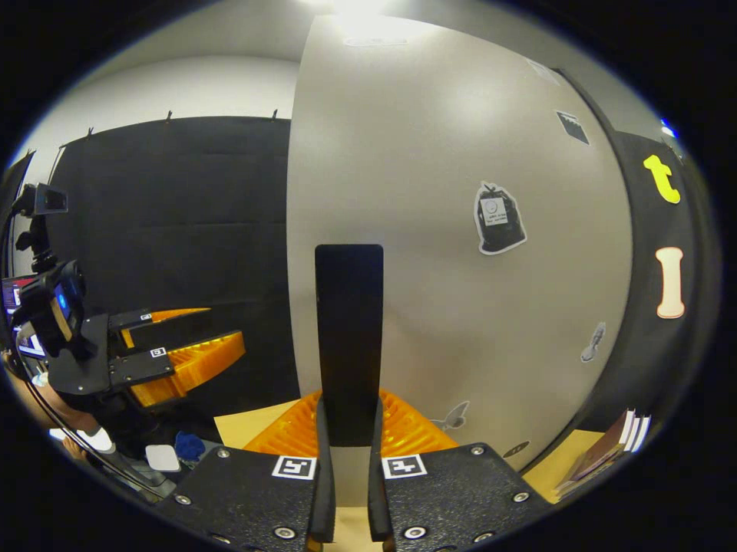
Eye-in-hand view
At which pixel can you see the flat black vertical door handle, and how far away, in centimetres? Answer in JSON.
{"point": [350, 338], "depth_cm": 11}
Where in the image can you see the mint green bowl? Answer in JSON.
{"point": null}
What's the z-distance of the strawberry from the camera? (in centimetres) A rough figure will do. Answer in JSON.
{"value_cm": null}
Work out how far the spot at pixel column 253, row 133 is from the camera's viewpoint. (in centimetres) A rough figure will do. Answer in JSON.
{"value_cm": 49}
